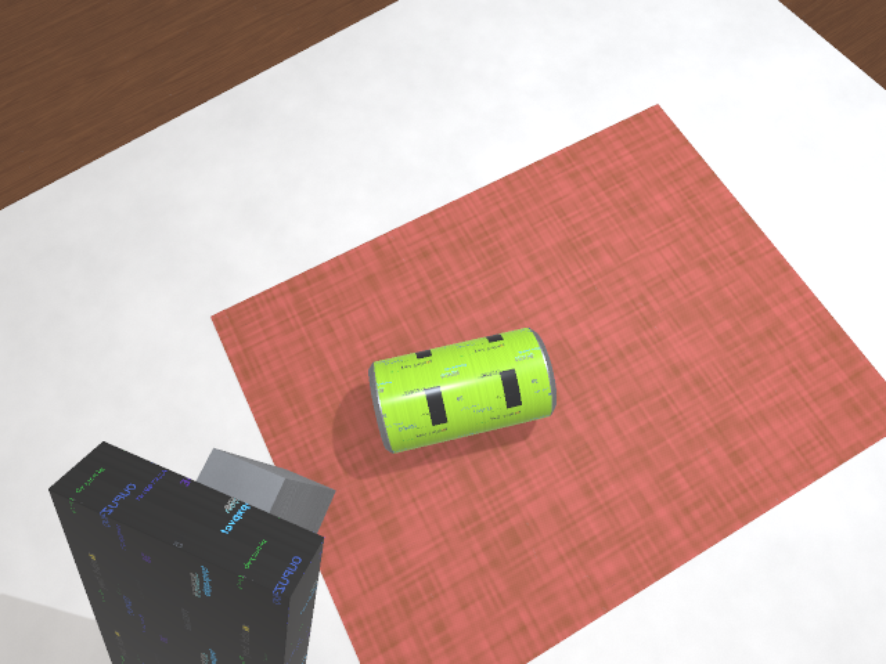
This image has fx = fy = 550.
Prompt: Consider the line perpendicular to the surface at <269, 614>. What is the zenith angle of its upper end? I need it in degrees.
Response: 54 degrees

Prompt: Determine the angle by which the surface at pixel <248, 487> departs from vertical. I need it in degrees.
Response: 90 degrees

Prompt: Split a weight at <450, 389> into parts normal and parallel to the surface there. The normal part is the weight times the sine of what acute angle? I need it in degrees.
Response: 81 degrees

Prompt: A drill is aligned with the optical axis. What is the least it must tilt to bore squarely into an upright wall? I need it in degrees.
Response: 71 degrees

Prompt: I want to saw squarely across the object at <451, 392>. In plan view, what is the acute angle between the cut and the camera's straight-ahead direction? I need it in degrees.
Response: 13 degrees

